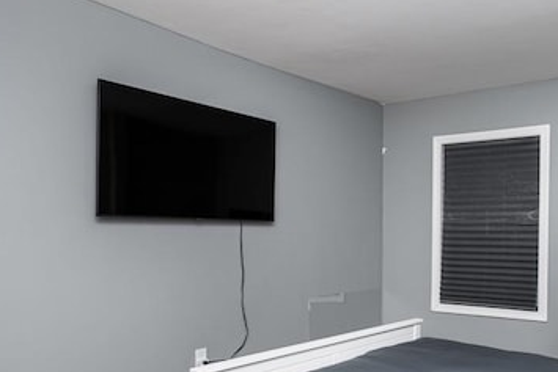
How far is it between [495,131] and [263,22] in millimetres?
2102

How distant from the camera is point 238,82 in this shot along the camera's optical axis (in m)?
3.67

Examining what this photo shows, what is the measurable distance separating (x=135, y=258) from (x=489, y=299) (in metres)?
2.71

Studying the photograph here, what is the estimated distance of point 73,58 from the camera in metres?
2.91

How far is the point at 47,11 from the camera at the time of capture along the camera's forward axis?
112 inches

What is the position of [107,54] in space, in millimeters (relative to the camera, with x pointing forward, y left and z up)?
(3041, 904, 698)

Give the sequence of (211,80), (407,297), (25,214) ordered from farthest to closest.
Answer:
(407,297) > (211,80) > (25,214)

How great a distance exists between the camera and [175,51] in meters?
3.34

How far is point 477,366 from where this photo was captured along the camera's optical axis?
7.35 ft

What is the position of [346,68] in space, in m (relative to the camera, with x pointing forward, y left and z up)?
(3.81, -0.50, 0.84)

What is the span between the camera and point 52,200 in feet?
9.15

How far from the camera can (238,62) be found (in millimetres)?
3681

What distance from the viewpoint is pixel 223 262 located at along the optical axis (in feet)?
11.4

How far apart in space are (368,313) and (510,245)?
136cm

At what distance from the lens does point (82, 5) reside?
2.96m

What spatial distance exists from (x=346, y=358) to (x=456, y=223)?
2141mm

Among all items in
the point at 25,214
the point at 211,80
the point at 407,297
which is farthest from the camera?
the point at 407,297

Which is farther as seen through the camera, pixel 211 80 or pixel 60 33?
pixel 211 80

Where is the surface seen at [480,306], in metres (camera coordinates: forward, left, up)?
(4.00, -1.65, -0.99)

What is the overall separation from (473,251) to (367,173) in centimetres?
116

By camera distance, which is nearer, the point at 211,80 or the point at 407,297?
the point at 211,80

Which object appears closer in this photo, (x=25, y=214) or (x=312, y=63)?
(x=25, y=214)

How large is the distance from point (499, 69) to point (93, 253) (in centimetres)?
292
